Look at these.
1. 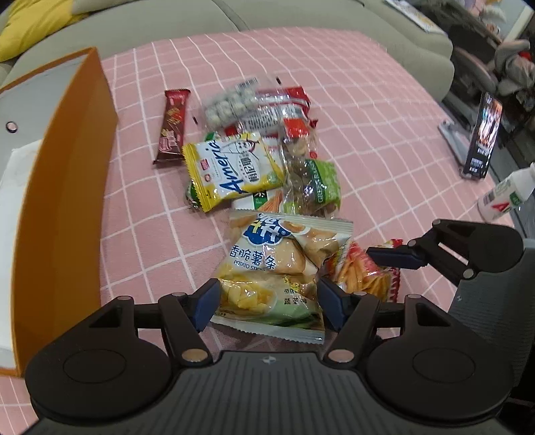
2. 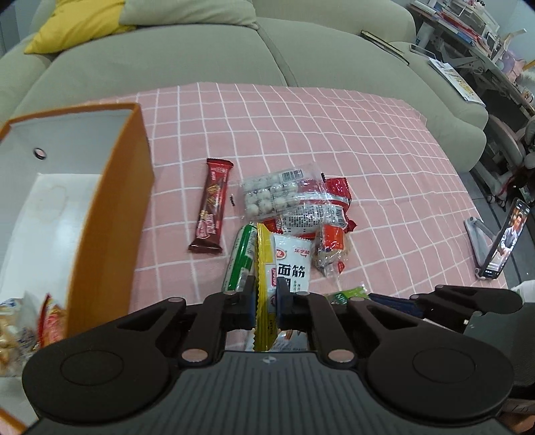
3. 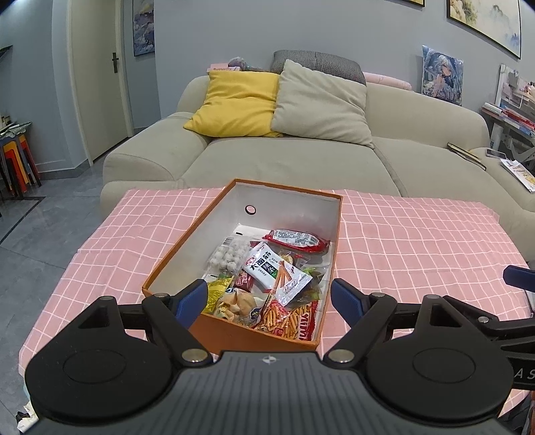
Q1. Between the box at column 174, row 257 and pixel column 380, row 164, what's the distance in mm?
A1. 822

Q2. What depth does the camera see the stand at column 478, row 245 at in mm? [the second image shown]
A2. 351

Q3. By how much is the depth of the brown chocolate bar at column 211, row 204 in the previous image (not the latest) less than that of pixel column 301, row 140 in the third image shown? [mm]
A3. 688

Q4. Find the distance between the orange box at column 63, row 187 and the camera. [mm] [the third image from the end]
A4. 139

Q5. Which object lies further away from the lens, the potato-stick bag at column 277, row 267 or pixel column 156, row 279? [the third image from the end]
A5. pixel column 156, row 279

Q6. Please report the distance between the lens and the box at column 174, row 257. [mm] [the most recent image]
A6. 325

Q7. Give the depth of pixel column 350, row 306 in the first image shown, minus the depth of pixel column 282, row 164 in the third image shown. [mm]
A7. -695

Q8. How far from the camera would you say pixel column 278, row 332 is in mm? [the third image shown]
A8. 305

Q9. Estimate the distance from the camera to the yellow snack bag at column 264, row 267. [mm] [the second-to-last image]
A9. 122

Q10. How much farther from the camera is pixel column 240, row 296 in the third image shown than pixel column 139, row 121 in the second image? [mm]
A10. 107

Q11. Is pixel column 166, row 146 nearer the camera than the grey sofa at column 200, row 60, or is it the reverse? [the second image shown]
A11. pixel column 166, row 146

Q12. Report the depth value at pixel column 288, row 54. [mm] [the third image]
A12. 1119

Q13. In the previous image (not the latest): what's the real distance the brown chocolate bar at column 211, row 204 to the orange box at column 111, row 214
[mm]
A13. 125

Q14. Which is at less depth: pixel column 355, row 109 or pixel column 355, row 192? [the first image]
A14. pixel column 355, row 192

